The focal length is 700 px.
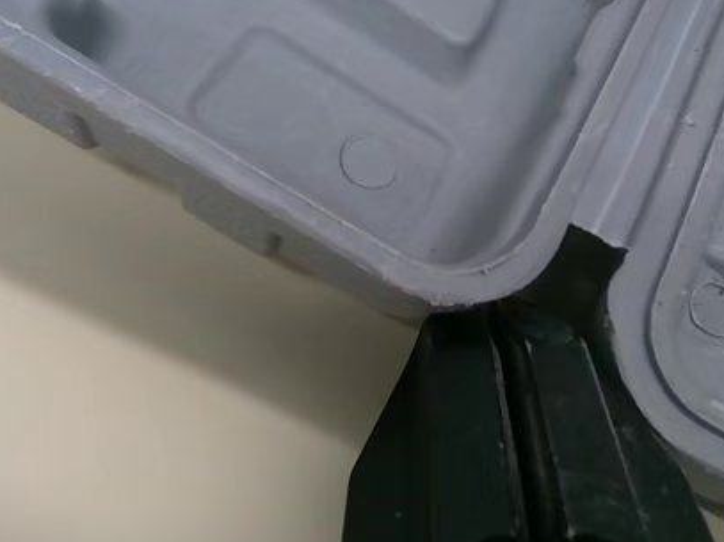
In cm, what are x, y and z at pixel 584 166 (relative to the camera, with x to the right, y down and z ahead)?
(2.6, -1.2, 7.8)

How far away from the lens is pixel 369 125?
9.7cm

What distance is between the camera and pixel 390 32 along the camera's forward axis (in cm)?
10.2

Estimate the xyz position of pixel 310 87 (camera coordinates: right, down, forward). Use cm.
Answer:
(-0.7, -2.5, 9.7)

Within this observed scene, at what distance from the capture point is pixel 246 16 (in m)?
0.099

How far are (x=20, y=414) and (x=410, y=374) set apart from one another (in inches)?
2.22

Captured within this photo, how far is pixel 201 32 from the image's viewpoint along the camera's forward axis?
0.317 ft

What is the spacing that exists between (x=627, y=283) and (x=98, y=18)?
0.073m

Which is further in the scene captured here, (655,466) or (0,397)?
(0,397)

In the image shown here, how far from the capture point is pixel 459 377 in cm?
6.8

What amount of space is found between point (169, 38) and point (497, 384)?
0.064 m

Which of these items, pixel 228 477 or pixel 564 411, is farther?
pixel 228 477

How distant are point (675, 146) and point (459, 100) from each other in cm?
3.2

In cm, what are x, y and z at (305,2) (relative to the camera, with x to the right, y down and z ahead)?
(-0.8, -3.9, 10.1)

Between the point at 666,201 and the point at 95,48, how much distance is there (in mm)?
74

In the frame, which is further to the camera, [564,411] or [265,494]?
[265,494]

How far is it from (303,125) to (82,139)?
0.090 feet

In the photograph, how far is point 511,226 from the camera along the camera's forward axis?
78 millimetres

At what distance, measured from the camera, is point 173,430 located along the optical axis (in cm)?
9.7

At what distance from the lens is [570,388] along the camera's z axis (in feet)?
0.220

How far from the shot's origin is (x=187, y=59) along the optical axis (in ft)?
0.312
